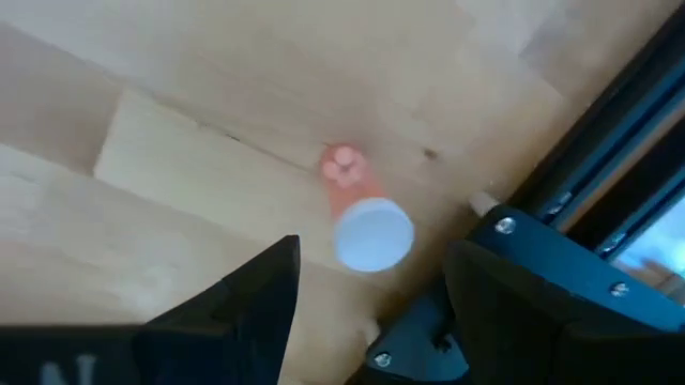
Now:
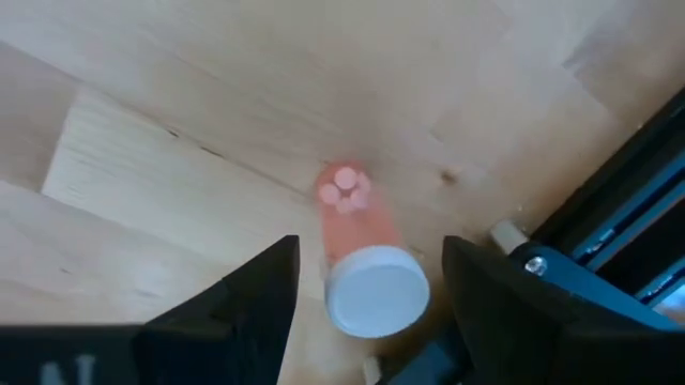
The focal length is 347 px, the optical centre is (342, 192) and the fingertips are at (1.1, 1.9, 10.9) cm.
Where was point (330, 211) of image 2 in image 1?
[332, 184]
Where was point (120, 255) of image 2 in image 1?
[154, 231]
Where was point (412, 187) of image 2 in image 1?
[400, 163]
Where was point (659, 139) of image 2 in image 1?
[604, 115]
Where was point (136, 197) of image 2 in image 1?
[170, 179]
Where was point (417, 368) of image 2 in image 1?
[410, 320]
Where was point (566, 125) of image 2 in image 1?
[526, 107]
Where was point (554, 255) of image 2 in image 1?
[523, 216]
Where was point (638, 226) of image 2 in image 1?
[591, 188]
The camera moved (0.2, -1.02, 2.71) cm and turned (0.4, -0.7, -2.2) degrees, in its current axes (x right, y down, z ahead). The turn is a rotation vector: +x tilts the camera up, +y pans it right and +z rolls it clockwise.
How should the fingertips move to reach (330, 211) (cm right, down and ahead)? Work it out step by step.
In image 1: (332, 184)
Lens distortion: small
Without the rotation = (332, 184) rotated by (-0.4, 0.7, 2.2) degrees = (337, 186)
Disparity in y = 186 - 211 = -25 px
Pixels from centre = 186 - 192 = -6 px
Depth = (focal length · move down - pixels from centre · move ahead) / disparity = (347 · (-1.02) - (-6) · 2.71) / (-25) = (-353.94 - (-16.26)) / (-25) = -337.68 / (-25) = 13.5 cm
Right of the camera = (x - centre x) · depth / focal length = (330 - 342) · 13.5 / 347 = -0.5 cm
Down from the camera = (y - centre y) · depth / focal length = (211 - 192) · 13.5 / 347 = 0.7 cm
Offset = (right, down, depth) - fingertips = (-0.5, 0.7, 13.5) - (1.1, 1.9, 10.9) = (-1.6, -1.2, 2.6) cm
Would closing now pinch that exact spot? no
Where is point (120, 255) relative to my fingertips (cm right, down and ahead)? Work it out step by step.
In image 1: (154, 231)
Lens distortion: small
Without the rotation = (154, 231) rotated by (-0.4, 0.7, 2.2) degrees = (158, 226)
Disparity in x = 158 - 120 = 38 px
Pixels from centre = 158 - 342 = -184 px
Depth = (focal length · move right - pixels from centre · move ahead) / disparity = (347 · 0.2 - (-184) · 2.71) / 38 = (69.4 - (-498.64)) / 38 = 568.04 / 38 = 14.9 cm
Right of the camera ≈ -9.7 cm
Down from the camera ≈ 2.7 cm
Offset = (right, down, depth) - fingertips = (-9.7, 2.7, 14.9) - (1.1, 1.9, 10.9) = (-10.8, 0.8, 4.0) cm
Would closing now pinch that exact spot? no
